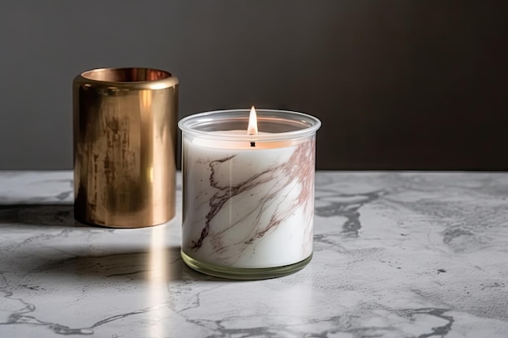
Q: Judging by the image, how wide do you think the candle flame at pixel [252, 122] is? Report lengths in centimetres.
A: About 0.5 centimetres
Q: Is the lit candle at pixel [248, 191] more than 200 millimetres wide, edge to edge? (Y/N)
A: N
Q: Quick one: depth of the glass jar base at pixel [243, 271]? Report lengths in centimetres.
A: About 71.7 centimetres
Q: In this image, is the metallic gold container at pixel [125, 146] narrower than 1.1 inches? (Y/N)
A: N
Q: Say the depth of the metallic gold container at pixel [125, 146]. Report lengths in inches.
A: About 31.3 inches
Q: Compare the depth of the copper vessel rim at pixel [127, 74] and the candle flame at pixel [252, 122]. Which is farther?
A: The copper vessel rim
